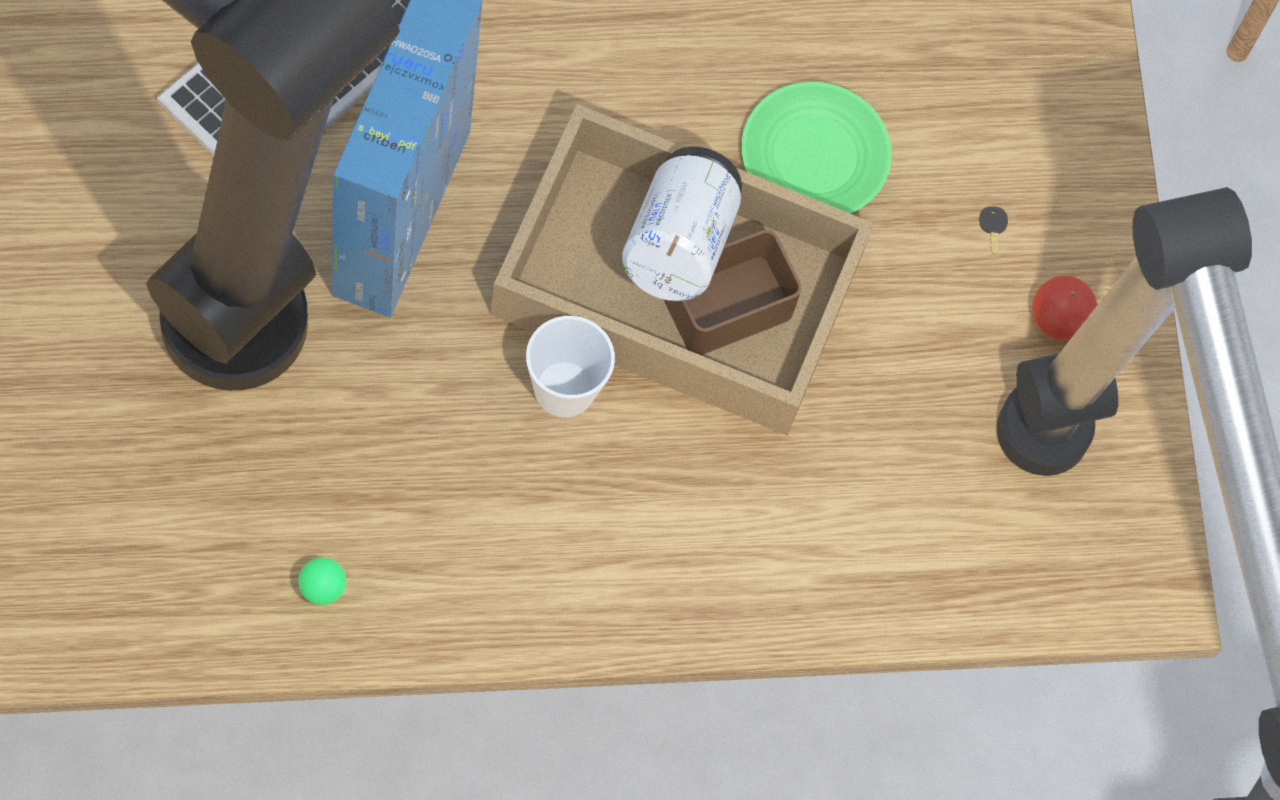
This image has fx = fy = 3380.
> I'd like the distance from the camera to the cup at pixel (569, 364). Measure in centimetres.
314
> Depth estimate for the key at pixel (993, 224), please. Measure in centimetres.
323
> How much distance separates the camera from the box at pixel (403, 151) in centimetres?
291
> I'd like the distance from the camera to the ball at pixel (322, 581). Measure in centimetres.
301
